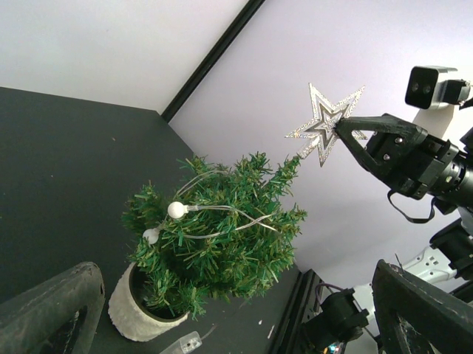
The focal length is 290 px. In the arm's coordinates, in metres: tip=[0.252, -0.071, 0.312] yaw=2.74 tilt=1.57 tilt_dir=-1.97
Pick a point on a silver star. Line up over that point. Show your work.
Silver star: pixel (324, 122)
Spot straight below the gripper: below the image
Gap right in the image ≈ 0.071 m
Gap up in the image ≈ 0.226 m
Image right, in the arm's axes = (cos(yaw), sin(yaw)) = (cos(2.74), sin(2.74)) = (-0.920, 0.391)
Image up, in the arm's axes = (-sin(yaw), cos(yaw)) = (-0.391, -0.920)
Move = gap right × image right + gap up × image up = 0.071 × (-0.920, 0.391) + 0.226 × (-0.391, -0.920) = (-0.154, -0.180) m
New position = tip + move = (0.252, -0.071) + (-0.154, -0.180) = (0.098, -0.251) m
Length of the move = √((-0.154)² + (-0.180)²) = 0.237 m
Lined up before moving (within 0.02 m)? 0.237 ≥ 0.02, so no
